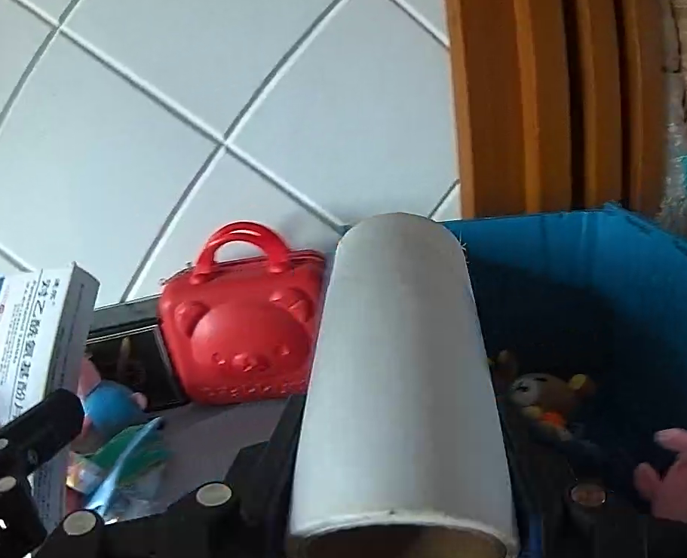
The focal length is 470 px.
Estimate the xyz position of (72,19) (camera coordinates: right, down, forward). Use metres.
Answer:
(-0.526, -0.483, 0.662)

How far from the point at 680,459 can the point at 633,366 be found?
281 mm

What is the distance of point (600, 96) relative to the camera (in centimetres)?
77.1

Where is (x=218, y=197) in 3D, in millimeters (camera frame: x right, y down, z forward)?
(-236, -153, 841)

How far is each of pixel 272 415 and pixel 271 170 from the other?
440 mm

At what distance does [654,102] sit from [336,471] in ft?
3.549

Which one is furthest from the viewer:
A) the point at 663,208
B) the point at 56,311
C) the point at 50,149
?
the point at 663,208

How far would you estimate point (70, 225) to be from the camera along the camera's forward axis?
78.6 cm

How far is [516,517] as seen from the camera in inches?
2.99

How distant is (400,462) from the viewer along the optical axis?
7.8cm

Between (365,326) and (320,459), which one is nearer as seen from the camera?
(320,459)

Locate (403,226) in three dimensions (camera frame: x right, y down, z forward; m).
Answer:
(0.018, -0.016, 0.144)

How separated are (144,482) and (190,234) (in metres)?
0.460

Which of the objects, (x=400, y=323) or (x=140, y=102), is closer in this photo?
(x=400, y=323)

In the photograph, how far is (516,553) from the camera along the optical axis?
0.237 feet

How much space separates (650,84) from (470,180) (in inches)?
19.45

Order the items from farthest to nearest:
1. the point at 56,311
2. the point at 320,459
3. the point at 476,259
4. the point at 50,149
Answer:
the point at 50,149
the point at 476,259
the point at 56,311
the point at 320,459

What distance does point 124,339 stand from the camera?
74.6 cm

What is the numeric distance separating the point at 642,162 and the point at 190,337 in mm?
974

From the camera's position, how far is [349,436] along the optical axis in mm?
86

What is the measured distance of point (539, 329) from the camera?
0.653 meters

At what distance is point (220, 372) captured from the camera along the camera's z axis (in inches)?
29.11

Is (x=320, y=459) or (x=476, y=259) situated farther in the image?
(x=476, y=259)
